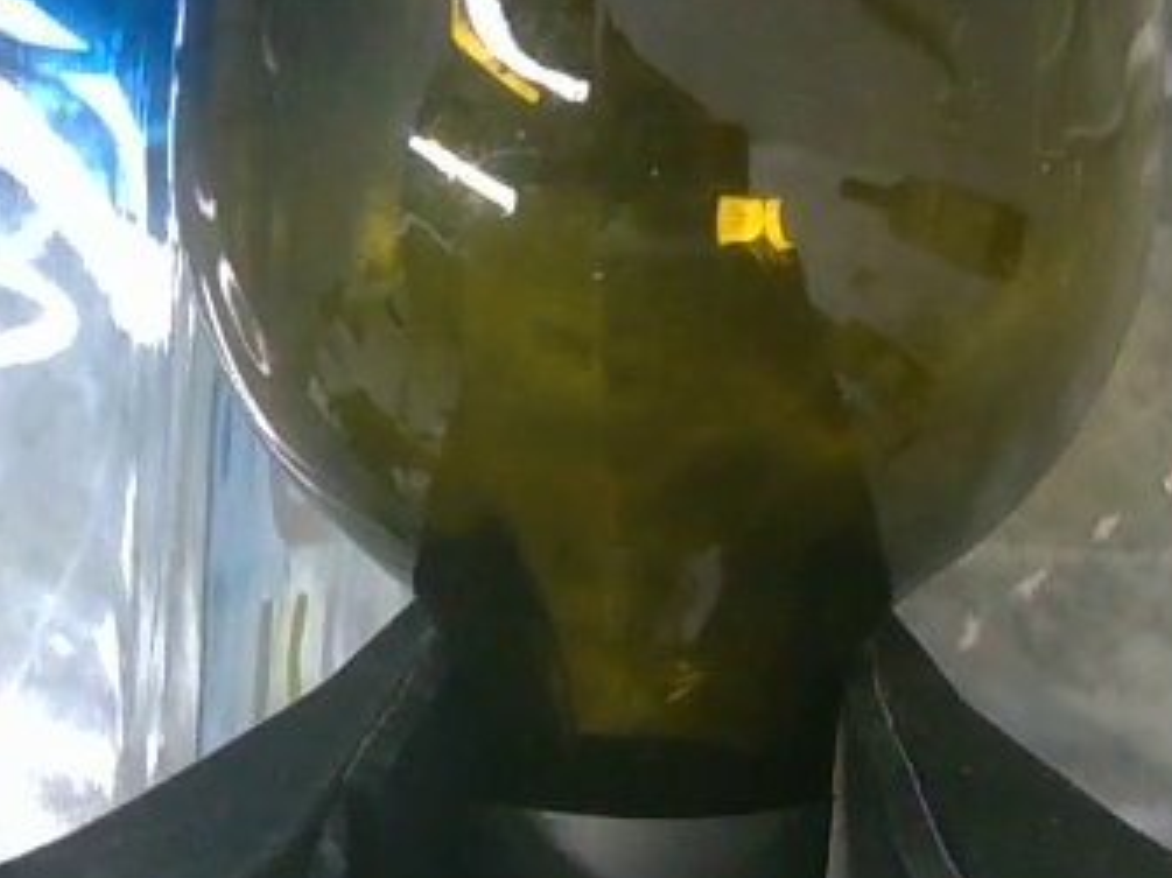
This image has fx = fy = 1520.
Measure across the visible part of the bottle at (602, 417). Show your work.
Actual size ~ 6.0 cm
Endpoints: (249, 408), (1070, 429)
Size in the image = sqrt((1070 - 249)**2 + (429 - 408)**2) = 821 px
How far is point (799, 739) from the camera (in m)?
0.113
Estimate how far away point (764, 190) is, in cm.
9.3
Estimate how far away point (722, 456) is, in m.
0.098
